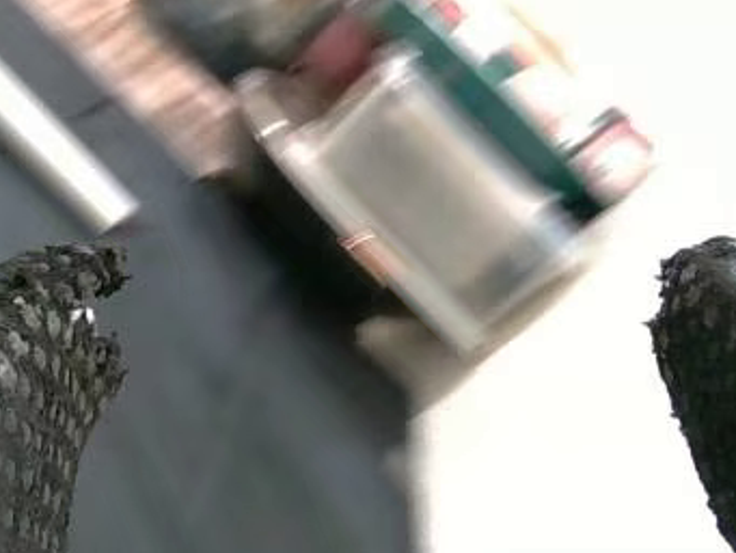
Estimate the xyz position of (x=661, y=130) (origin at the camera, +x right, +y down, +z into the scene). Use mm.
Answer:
(320, -161, 974)

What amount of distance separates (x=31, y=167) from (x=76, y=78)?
0.208 meters

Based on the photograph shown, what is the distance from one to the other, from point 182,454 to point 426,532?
25.7 cm

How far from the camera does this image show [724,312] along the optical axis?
0.088 metres

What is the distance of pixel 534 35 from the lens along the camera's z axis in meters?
0.916

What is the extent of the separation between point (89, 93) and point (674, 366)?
2.411ft

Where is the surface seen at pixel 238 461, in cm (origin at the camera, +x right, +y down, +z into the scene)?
(-8.2, 11.5, 55.0)

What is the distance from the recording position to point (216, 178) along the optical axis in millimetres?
837

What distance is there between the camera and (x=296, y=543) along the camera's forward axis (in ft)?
1.781

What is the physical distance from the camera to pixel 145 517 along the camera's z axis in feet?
1.462

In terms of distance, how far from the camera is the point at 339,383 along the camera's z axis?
75.5 centimetres

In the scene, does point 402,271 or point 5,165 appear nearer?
point 5,165

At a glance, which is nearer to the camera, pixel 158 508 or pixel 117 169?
pixel 158 508

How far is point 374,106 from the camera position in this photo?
32.83 inches

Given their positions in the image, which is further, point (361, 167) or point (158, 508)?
point (361, 167)

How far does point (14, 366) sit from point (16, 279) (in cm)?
1.3

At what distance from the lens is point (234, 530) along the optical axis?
1.640 feet

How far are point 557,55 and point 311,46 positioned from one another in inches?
10.57

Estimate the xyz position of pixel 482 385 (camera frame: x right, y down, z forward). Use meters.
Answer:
(0.111, 0.106, 0.875)

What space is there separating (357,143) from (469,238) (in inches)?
5.69

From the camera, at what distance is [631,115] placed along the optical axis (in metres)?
0.963
